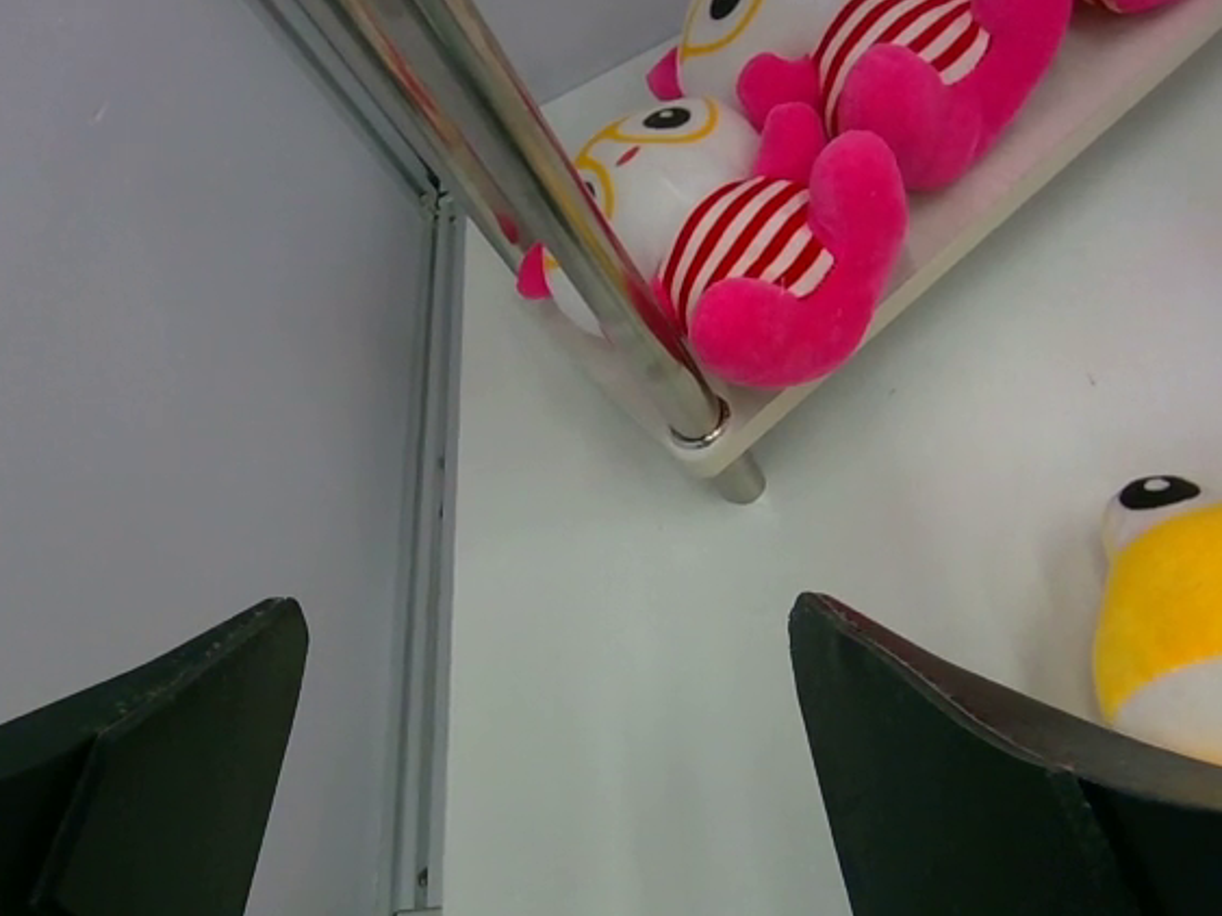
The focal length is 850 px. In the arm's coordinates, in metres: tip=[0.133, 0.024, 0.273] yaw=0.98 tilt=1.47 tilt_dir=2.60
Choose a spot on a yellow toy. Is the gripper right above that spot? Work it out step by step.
Yellow toy: at (1157, 654)
Where the gripper would land: (866, 873)
Error right in the image ≈ 0.114 m
Error up in the image ≈ 0.047 m
Image right, in the arm's axes = (cos(yaw), sin(yaw)) = (cos(0.98), sin(0.98)) = (0.557, 0.830)
Image up, in the arm's axes = (-sin(yaw), cos(yaw)) = (-0.830, 0.557)
Move = error right × image right + error up × image up = 0.114 × (0.557, 0.830) + 0.047 × (-0.830, 0.557) = (0.024, 0.121) m
Goal = tip + move = (0.133, 0.024) + (0.024, 0.121) = (0.157, 0.145) m
Distance to move = √(0.024² + 0.121²) = 0.123 m
Lined up (within 0.02 m)? 0.123 ≥ 0.02, so no
